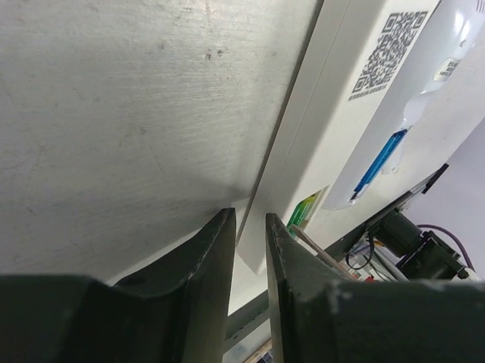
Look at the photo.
Measured sideways from the fingers, the position of the flat remote at (331, 125) is 1 inch to the right.
The camera sees the flat remote at (331, 125) at a depth of 5 inches.
